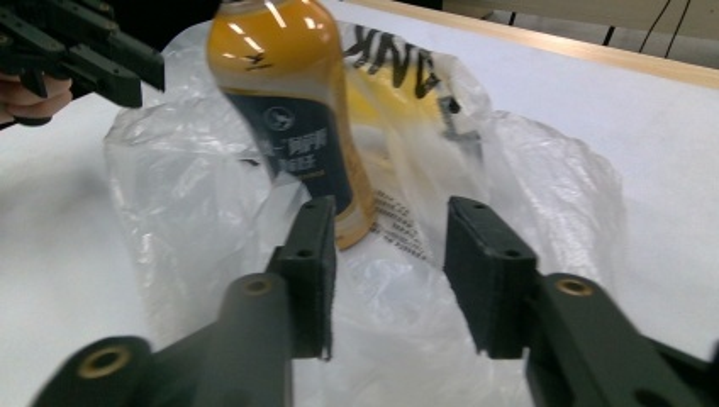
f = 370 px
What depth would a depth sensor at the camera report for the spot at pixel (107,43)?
approx. 233 millimeters
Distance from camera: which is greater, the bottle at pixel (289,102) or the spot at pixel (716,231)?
the spot at pixel (716,231)
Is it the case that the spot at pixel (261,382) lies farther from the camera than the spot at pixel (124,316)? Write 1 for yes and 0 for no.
0
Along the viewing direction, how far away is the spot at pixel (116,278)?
approx. 244 millimeters
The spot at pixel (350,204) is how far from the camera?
approx. 202 millimeters
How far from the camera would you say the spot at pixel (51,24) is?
approx. 230 millimeters
